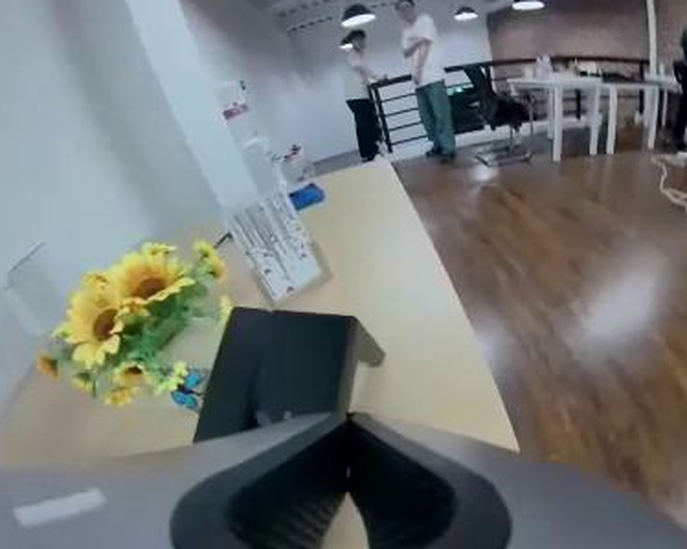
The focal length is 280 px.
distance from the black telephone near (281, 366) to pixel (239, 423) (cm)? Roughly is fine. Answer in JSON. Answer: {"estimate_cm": 5}
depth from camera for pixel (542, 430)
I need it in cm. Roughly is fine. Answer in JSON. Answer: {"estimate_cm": 72}
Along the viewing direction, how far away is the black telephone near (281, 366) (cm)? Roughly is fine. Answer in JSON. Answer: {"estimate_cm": 18}
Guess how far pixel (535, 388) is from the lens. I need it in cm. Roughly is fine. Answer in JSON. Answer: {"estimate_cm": 83}
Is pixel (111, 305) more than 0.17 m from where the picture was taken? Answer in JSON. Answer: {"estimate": true}
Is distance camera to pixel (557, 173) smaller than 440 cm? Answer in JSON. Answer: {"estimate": true}
